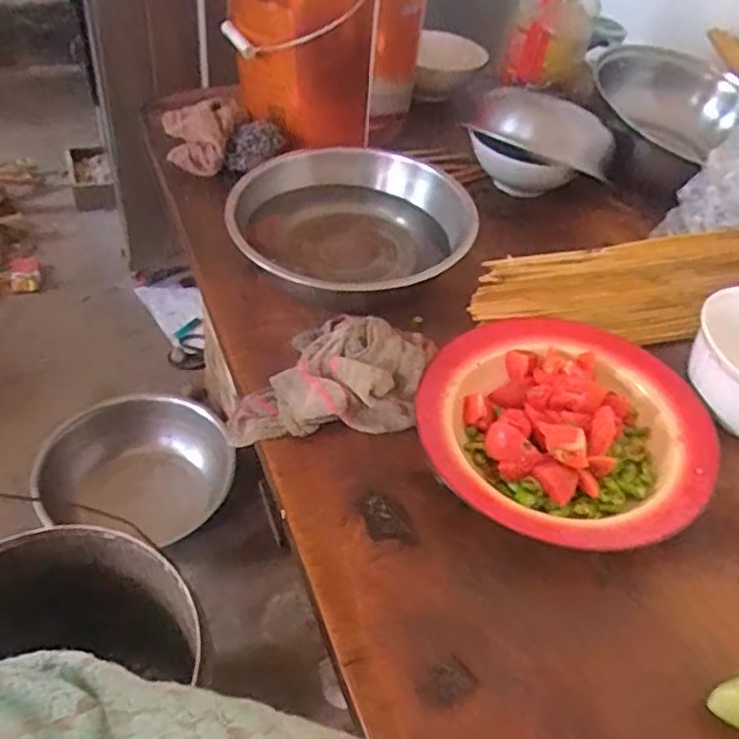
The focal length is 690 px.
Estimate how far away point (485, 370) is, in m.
0.546
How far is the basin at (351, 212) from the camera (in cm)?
69.9
